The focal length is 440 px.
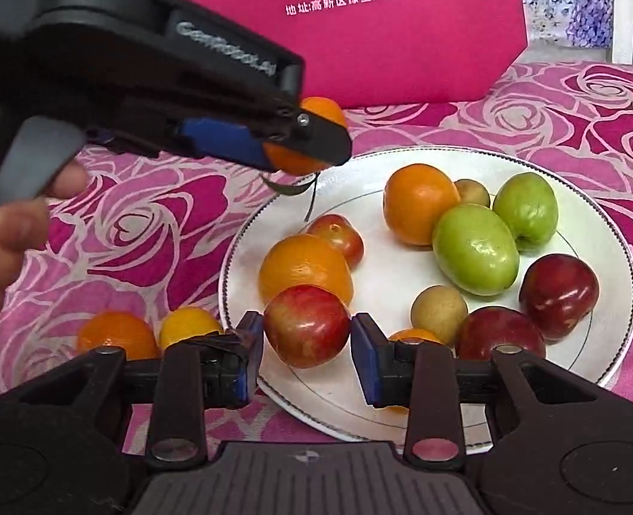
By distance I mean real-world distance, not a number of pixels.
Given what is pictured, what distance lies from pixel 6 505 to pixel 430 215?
0.210 metres

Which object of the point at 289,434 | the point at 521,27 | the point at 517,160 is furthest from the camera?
the point at 521,27

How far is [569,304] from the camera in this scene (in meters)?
0.161

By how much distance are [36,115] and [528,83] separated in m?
0.401

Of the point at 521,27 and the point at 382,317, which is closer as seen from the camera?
the point at 382,317

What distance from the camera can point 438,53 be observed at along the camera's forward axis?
13.20 inches

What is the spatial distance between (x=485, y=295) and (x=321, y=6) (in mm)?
274

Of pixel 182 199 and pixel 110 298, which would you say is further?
pixel 182 199

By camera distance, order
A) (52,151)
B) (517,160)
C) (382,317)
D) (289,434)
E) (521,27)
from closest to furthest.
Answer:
1. (52,151)
2. (289,434)
3. (382,317)
4. (517,160)
5. (521,27)

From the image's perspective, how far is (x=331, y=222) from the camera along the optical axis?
0.227m

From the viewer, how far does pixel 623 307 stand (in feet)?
0.520

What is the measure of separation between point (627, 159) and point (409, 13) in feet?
0.685

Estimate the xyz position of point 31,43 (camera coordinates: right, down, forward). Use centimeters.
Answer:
(-6.7, -4.9, 8.0)

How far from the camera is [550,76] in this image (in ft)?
1.230

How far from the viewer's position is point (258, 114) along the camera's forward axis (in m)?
0.133

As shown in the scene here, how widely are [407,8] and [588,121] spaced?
0.177 m

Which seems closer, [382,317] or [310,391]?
[310,391]

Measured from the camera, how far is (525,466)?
52 mm

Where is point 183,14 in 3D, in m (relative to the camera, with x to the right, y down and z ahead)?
(-0.035, -0.063, 0.099)

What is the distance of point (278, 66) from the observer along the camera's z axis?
0.404 ft

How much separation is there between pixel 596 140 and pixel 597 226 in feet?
0.418

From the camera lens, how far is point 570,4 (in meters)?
0.394

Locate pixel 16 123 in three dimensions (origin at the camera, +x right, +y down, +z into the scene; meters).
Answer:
(-0.087, -0.036, 0.103)
